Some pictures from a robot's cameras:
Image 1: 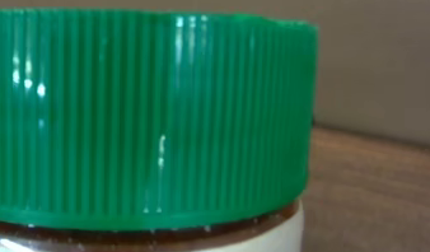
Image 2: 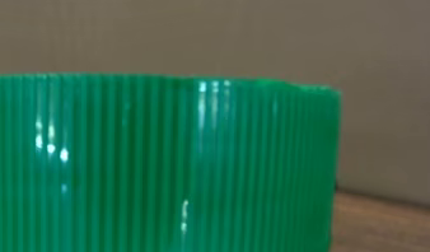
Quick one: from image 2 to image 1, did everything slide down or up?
Up.
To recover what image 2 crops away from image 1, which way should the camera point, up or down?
Down.
